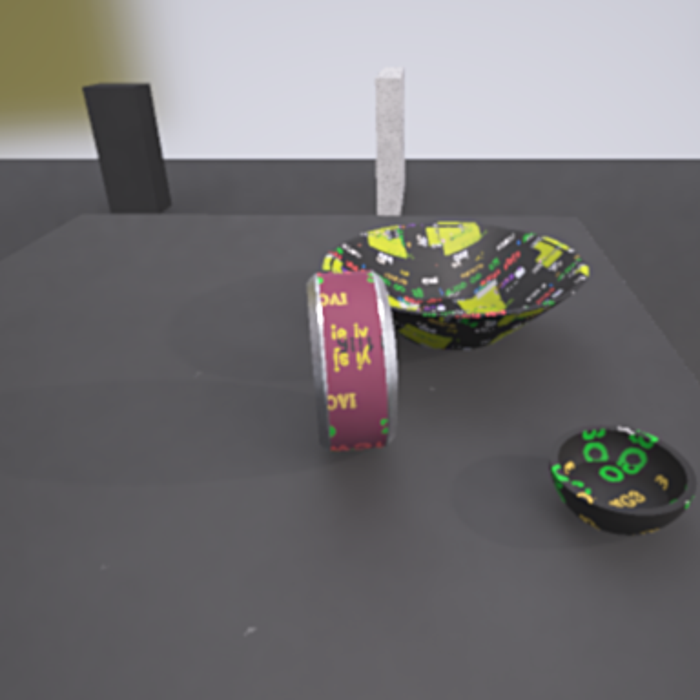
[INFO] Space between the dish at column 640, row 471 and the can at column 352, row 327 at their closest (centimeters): 7
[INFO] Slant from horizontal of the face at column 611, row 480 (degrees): 0
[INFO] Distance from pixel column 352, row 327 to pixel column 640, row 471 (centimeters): 15
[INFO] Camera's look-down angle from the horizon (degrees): 28
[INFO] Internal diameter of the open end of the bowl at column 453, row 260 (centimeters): 16
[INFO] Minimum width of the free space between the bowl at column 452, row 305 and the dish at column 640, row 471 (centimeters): 8
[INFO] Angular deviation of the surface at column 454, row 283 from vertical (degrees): 47
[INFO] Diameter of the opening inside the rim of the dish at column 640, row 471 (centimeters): 5
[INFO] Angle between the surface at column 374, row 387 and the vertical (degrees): 13
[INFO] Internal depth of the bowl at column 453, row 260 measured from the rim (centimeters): 4
